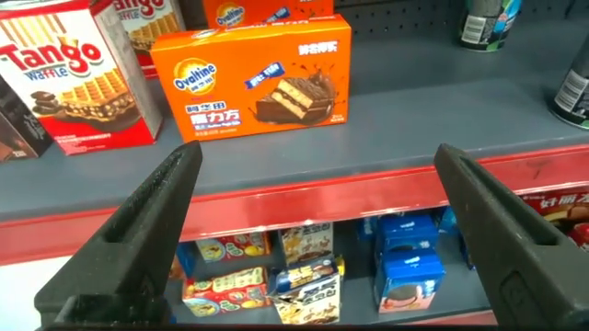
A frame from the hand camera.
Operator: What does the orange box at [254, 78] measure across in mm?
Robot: 101
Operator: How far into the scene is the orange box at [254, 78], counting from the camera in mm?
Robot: 276
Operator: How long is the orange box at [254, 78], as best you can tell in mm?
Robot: 171
